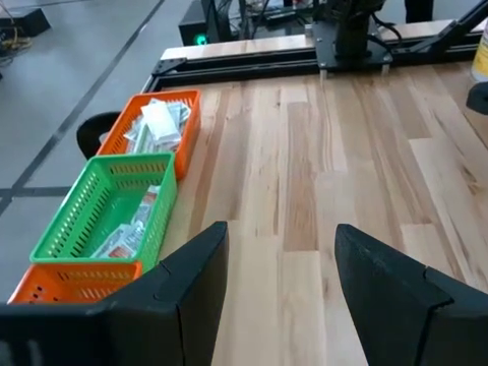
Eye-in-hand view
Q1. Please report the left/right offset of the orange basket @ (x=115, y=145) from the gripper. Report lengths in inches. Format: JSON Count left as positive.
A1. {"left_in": 8.1}

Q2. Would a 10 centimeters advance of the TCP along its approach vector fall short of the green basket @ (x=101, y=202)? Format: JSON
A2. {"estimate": true}

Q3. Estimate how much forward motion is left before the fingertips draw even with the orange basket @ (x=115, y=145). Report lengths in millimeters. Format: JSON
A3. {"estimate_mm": 342}

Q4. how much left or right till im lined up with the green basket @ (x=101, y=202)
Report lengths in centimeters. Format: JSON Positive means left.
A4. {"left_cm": 20.8}

